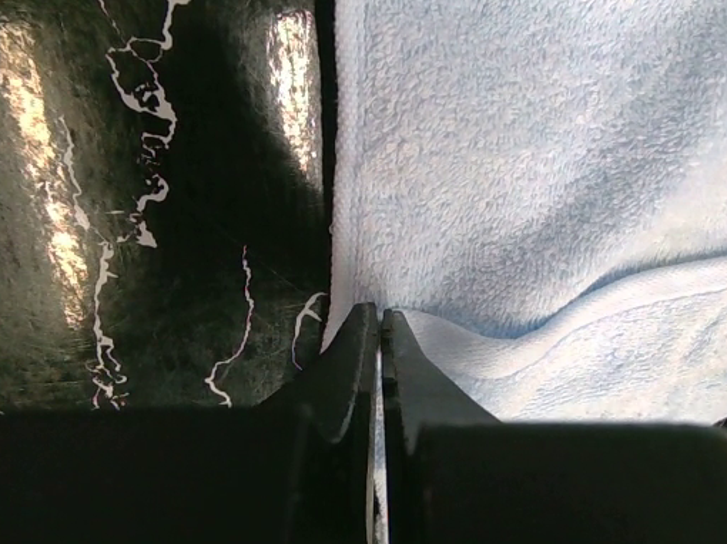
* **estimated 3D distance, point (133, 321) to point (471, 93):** 10.1 cm.
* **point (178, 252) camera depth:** 13.6 cm.
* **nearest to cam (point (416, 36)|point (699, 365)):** Point (416, 36).
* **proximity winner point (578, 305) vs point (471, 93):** Point (471, 93).
